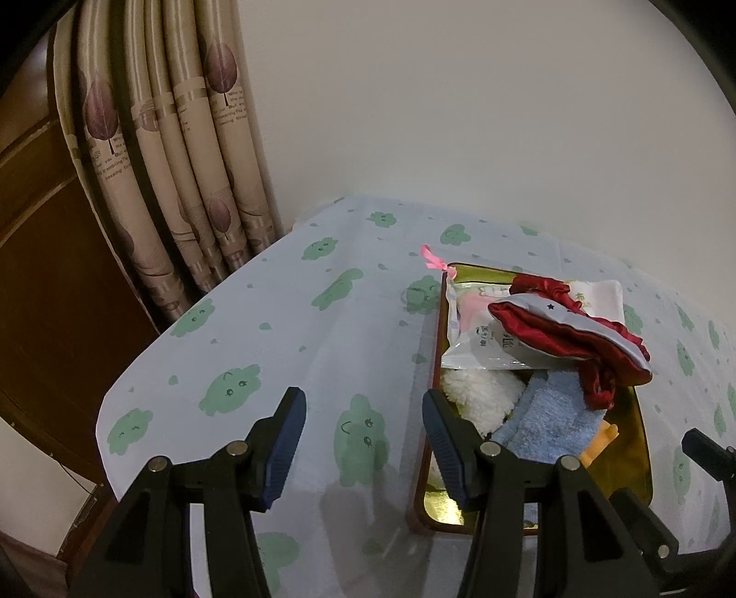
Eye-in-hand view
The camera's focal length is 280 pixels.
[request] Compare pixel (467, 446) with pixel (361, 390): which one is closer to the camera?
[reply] pixel (467, 446)
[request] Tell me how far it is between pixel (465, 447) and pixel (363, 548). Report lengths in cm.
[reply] 11.0
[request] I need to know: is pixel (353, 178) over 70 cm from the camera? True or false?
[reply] False
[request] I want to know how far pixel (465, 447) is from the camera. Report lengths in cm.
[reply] 7.5
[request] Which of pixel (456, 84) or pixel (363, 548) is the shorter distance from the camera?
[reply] pixel (363, 548)
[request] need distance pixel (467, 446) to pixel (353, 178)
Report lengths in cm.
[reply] 52.1
